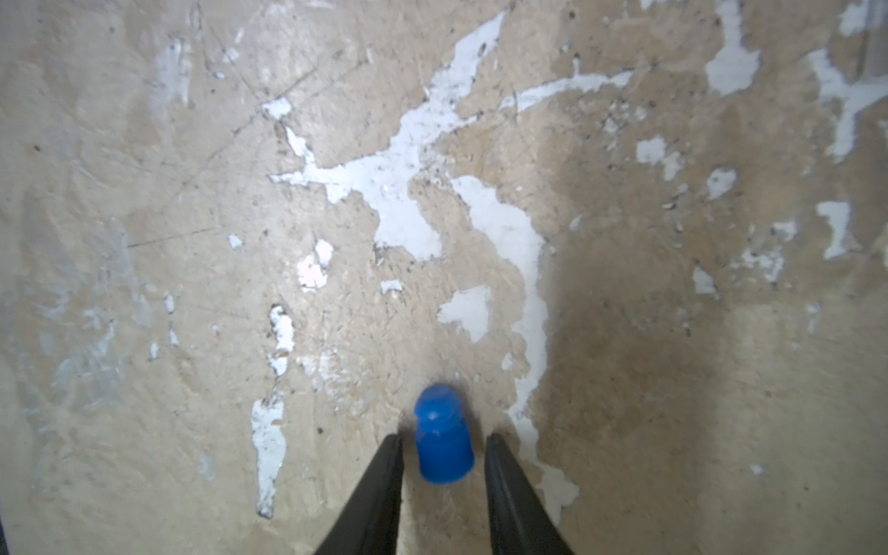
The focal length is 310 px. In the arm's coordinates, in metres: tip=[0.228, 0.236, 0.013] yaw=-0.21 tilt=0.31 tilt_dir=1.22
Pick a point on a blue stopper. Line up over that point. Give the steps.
Blue stopper: pixel (442, 442)
Where the gripper would land: (444, 454)
Error right in the picture ≈ -0.001 m
Error up in the picture ≈ 0.008 m
Picture right, in the arm's axes = (cos(yaw), sin(yaw)) = (cos(-0.21), sin(-0.21)) = (0.978, -0.208)
Picture up, in the arm's axes = (-sin(yaw), cos(yaw)) = (0.208, 0.978)
Move = error right * picture right + error up * picture up = -0.001 * (0.978, -0.208) + 0.008 * (0.208, 0.978) = (0.001, 0.008) m
Target = tip + move = (0.228, 0.236) + (0.001, 0.008) = (0.229, 0.244) m
Length of the move = sqrt(0.001^2 + 0.008^2) = 0.008 m
Lined up already (within 0.02 m)? 0.008 < 0.02, so yes
